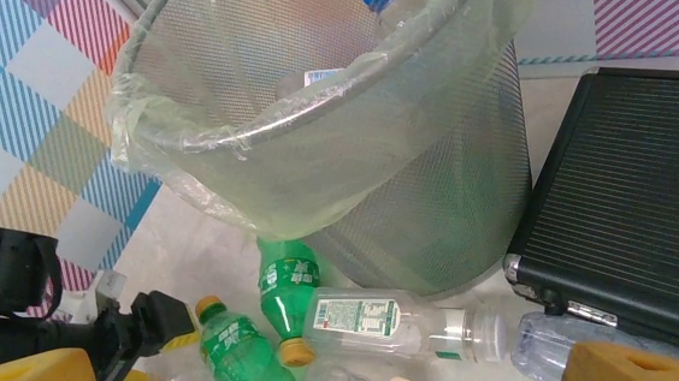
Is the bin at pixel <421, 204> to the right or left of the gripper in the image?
Right

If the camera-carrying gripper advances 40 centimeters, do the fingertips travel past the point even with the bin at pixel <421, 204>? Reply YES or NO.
YES

